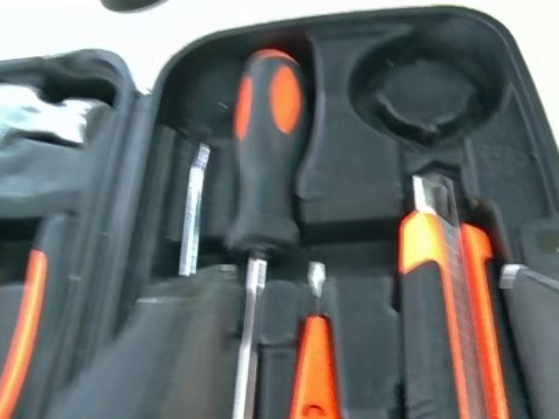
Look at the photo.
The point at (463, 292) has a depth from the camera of 15 cm.
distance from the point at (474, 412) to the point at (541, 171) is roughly 8 cm
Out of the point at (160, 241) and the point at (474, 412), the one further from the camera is the point at (160, 241).
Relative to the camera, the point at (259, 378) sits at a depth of 16 cm.
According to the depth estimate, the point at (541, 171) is 16 cm from the camera.
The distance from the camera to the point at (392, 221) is 17 cm.
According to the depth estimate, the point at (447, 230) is 16 cm from the camera.
